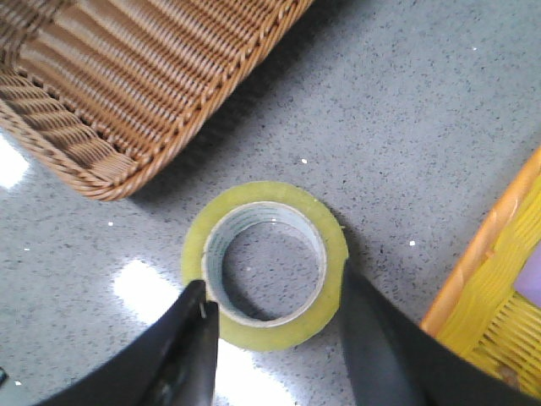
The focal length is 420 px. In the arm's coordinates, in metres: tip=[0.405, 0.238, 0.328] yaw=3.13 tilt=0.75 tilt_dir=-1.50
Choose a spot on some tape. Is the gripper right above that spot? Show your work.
Tape: at (248, 205)
Where the gripper would land: (297, 338)
Error right in the picture ≈ -0.030 m
Error up in the picture ≈ 0.087 m
Picture right, in the arm's axes = (cos(yaw), sin(yaw)) = (cos(3.13), sin(3.13)) = (-1.000, 0.012)
Picture up, in the arm's axes = (-sin(yaw), cos(yaw)) = (-0.012, -1.000)
Move = error right · picture right + error up · picture up = -0.030 · (-1.000, 0.012) + 0.087 · (-0.012, -1.000) = (0.029, -0.087) m
New position = tip + move = (0.405, 0.238) + (0.029, -0.087) = (0.434, 0.151) m
Length of the move = √(0.029² + (-0.087)²) = 0.092 m
Lined up (within 0.02 m)? 0.092 ≥ 0.02, so no
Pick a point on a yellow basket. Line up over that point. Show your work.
Yellow basket: at (478, 316)
Where the gripper would land: (297, 338)
Error right in the picture ≈ 0.113 m
Error up in the picture ≈ 0.012 m
Picture right, in the arm's axes = (cos(yaw), sin(yaw)) = (cos(3.13), sin(3.13)) = (-1.000, 0.012)
Picture up, in the arm's axes = (-sin(yaw), cos(yaw)) = (-0.012, -1.000)
Move = error right · picture right + error up · picture up = 0.113 · (-1.000, 0.012) + 0.012 · (-0.012, -1.000) = (-0.113, -0.011) m
New position = tip + move = (0.405, 0.238) + (-0.113, -0.011) = (0.292, 0.227) m
Length of the move = √((-0.113)² + (-0.011)²) = 0.114 m
Lined up before moving (within 0.02 m)? 0.114 ≥ 0.02, so no
